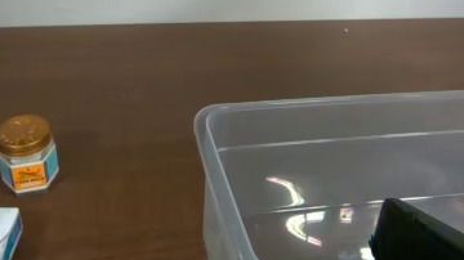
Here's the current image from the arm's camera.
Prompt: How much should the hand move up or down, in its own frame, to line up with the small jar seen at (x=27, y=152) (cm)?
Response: 11.2 centimeters down

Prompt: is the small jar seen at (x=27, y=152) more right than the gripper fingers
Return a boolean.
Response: false

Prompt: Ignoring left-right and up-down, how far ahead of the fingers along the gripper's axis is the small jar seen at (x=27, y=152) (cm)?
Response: 17.8 centimeters

